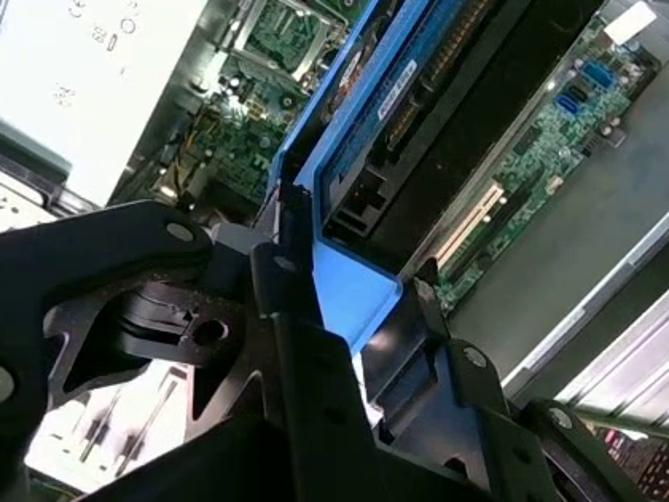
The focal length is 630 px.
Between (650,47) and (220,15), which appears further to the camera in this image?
(650,47)

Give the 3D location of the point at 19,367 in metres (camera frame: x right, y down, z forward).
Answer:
(-0.035, 0.013, 0.068)

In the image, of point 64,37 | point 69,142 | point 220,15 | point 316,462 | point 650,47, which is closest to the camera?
point 316,462

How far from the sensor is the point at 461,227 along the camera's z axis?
1.508ft

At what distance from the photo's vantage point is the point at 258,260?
0.115 m

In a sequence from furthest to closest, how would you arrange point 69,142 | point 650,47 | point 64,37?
point 650,47, point 69,142, point 64,37

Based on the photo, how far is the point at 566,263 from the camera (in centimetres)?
38.9

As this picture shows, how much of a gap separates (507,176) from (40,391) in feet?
1.396

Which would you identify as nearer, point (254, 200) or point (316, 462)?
point (316, 462)

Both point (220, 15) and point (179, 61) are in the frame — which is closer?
point (179, 61)

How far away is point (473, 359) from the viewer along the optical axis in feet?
0.407

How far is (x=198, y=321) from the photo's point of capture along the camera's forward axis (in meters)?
0.106

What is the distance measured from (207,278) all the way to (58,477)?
0.611 meters

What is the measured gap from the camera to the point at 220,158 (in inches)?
17.89

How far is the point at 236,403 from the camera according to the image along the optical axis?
98mm

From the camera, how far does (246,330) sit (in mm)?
104

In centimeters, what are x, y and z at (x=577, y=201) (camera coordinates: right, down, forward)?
(16.3, -3.3, 43.3)

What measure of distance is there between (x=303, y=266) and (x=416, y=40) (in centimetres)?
5.9

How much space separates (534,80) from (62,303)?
0.339 ft

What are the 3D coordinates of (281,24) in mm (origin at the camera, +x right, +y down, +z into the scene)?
(-35, -144, 413)

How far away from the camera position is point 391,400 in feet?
0.424

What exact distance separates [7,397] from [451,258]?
0.436 metres

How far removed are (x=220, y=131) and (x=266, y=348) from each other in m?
0.372
